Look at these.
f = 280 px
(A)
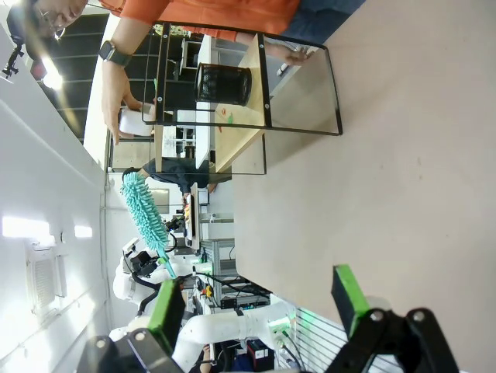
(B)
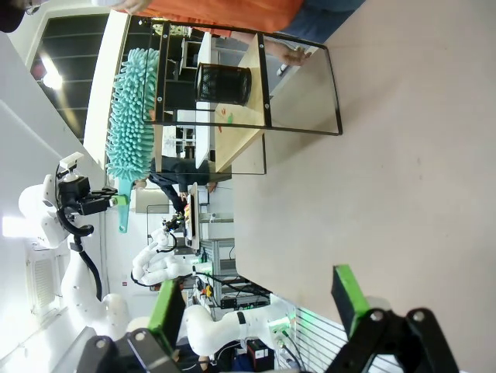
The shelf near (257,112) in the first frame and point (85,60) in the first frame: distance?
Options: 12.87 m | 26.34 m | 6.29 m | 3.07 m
6.29 m
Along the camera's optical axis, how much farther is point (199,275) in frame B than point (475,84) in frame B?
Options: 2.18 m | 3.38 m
2.18 m
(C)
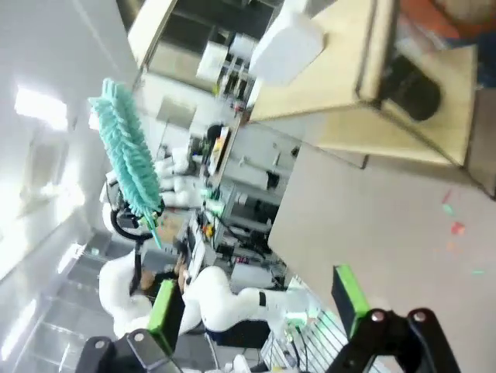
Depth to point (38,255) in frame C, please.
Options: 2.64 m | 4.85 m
2.64 m
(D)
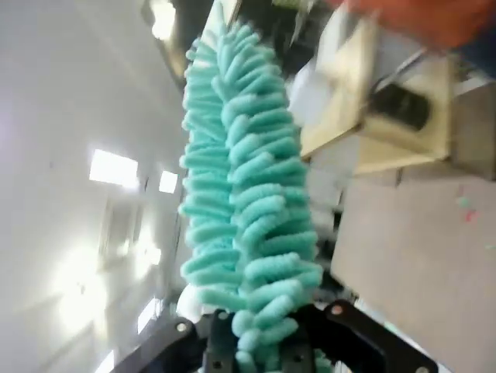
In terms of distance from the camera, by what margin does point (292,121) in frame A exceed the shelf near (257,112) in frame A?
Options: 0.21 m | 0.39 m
0.21 m
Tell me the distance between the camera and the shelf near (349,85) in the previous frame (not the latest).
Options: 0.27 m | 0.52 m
0.27 m
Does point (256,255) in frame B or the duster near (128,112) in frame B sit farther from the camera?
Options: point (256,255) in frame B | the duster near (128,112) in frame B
point (256,255) in frame B
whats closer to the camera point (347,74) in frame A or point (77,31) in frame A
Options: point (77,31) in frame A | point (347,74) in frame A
point (347,74) in frame A
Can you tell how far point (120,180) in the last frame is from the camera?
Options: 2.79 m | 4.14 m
2.79 m
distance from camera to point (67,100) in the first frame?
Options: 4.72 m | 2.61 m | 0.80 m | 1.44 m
4.72 m
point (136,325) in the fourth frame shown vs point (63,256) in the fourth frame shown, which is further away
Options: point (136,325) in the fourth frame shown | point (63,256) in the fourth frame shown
point (136,325) in the fourth frame shown
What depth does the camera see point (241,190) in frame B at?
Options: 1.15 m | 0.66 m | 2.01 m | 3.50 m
1.15 m
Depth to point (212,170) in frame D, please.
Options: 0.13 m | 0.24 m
0.13 m
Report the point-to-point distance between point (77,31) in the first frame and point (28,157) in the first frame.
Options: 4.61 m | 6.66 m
4.61 m
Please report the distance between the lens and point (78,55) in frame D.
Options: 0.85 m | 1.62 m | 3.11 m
1.62 m
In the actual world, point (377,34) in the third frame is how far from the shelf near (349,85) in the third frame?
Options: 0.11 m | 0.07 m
0.07 m
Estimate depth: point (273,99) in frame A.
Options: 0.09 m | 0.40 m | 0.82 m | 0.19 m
0.82 m
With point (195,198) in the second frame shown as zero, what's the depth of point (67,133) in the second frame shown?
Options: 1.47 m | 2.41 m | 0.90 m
0.90 m
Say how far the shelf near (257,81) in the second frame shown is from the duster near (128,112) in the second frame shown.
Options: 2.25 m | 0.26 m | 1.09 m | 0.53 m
0.26 m
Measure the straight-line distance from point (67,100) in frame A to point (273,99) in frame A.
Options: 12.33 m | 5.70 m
5.70 m
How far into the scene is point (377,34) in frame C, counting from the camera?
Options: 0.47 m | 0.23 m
0.23 m
